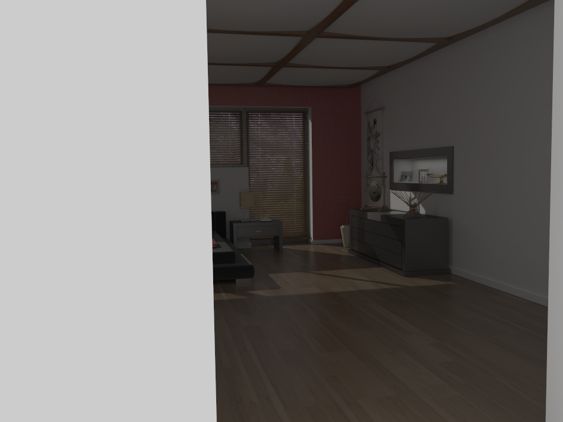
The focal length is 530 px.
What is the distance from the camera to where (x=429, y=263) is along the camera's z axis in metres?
5.61

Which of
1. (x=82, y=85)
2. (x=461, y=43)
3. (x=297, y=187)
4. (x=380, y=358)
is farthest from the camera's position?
(x=297, y=187)

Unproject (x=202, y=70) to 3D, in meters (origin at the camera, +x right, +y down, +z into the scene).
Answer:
(-0.20, -0.36, 1.35)

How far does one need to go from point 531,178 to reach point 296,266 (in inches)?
111

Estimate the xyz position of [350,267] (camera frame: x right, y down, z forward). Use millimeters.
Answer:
(796, 661, 6104)

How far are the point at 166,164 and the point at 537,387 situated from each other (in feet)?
7.67

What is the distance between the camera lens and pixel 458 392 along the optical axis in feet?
8.73

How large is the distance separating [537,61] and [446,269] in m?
2.32

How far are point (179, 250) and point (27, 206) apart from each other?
379 mm

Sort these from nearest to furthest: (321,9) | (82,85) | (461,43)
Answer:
(82,85), (321,9), (461,43)

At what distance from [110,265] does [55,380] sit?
319mm

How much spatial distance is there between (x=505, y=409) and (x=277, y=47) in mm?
3889

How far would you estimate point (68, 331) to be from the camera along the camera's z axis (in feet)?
4.35

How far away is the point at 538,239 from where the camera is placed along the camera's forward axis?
4352 millimetres

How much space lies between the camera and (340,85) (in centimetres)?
775

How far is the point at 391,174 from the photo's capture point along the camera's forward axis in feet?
23.3

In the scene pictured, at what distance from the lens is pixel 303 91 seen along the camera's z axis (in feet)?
26.1

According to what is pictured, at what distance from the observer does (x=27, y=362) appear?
1311 mm

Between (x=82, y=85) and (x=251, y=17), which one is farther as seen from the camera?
(x=251, y=17)

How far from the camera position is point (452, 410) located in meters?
2.46

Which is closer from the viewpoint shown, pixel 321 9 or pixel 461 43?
pixel 321 9

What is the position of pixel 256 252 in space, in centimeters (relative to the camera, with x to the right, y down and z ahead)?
(-35, 58, 739)

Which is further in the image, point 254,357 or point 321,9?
point 321,9
